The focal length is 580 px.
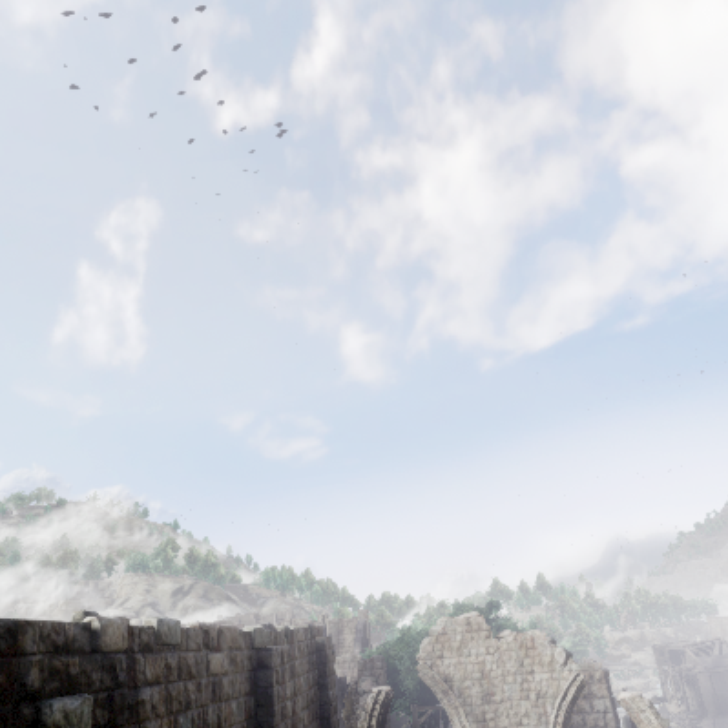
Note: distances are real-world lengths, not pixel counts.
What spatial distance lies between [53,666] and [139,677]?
1756 mm

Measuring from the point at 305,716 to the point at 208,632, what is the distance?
6.75 metres

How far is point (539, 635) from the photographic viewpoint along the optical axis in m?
19.7

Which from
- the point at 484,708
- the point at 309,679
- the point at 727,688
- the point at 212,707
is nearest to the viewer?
the point at 212,707

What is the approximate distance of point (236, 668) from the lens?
10106mm

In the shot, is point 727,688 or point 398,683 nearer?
point 398,683

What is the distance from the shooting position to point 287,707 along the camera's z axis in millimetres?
11740

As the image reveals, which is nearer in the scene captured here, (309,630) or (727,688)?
(309,630)

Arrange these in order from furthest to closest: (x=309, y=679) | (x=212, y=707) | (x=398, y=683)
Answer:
1. (x=398, y=683)
2. (x=309, y=679)
3. (x=212, y=707)

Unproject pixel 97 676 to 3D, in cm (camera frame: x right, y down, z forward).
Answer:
(-310, 360, 619)

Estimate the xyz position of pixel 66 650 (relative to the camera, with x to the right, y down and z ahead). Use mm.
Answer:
(-3231, 3091, 5793)

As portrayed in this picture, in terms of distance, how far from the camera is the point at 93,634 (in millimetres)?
6246

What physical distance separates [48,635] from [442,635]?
674 inches

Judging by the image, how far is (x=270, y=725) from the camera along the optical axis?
10.7 metres

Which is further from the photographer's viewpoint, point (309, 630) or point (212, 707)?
point (309, 630)

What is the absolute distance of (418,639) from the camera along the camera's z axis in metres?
39.7

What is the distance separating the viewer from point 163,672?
7587 mm

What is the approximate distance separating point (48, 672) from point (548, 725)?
18.2 metres

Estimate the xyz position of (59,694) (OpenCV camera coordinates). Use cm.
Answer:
(-319, 343, 553)

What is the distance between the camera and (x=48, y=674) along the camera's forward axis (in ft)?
17.9

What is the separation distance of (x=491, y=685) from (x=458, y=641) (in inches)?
67.2

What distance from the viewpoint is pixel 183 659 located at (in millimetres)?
8224

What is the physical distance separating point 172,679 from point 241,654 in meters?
2.90
